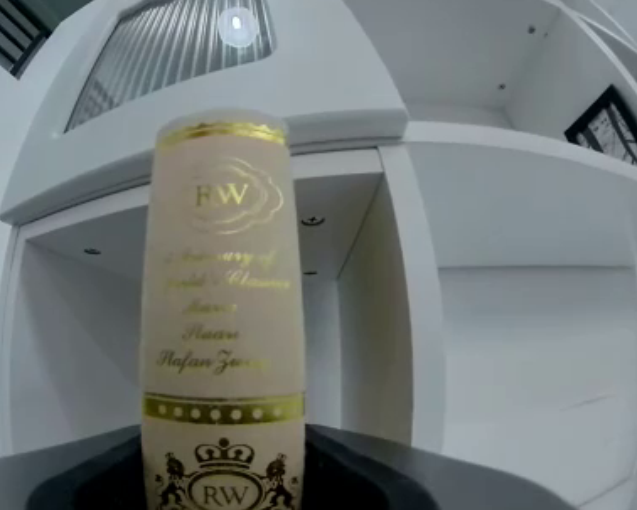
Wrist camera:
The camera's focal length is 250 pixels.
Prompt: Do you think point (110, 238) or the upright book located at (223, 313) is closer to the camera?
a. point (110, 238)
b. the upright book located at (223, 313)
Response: b.

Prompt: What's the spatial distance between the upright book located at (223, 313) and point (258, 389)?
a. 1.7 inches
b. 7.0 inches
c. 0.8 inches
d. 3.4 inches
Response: c.

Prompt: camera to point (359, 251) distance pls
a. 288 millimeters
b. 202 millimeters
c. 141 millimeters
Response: b.

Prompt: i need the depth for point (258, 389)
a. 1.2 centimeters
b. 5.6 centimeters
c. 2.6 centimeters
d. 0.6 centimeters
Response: b.

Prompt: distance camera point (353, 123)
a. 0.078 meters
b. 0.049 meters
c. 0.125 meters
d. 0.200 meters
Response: c.

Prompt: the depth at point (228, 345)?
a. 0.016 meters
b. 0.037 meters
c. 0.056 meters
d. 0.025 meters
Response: c.

